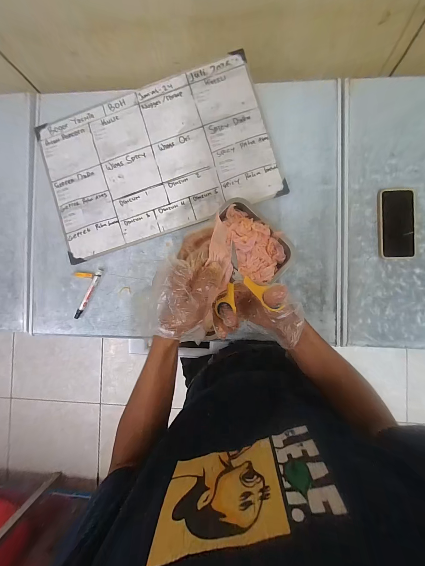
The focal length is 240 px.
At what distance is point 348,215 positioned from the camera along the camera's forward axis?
58.7cm

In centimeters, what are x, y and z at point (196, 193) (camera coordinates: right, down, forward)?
(-4.1, -22.9, 60.9)

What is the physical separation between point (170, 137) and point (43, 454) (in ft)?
6.684

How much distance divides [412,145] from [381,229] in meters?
0.221

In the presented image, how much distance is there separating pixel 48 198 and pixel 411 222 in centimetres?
93.1

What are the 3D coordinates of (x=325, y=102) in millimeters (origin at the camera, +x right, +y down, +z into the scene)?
(286, -458, 604)

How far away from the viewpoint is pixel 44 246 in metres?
0.648

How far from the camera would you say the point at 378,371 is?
1.344m

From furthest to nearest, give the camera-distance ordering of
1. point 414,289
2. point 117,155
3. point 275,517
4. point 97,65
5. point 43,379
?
point 43,379 → point 97,65 → point 117,155 → point 414,289 → point 275,517

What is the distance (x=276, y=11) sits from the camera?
2.040 ft

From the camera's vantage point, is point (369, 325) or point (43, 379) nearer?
point (369, 325)

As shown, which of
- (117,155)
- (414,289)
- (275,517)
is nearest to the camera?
(275,517)

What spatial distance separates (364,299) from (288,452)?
1.523ft

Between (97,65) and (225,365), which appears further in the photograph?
(97,65)

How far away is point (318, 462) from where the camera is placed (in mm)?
225

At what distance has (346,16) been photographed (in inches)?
24.34

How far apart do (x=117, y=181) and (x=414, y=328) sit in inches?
32.70

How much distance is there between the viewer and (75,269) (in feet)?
2.087

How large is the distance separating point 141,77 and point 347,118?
28.77 inches

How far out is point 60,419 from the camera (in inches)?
62.34

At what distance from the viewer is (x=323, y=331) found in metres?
0.587

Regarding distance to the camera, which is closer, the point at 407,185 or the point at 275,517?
the point at 275,517

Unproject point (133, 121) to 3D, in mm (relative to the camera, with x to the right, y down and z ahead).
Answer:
(-211, -429, 632)
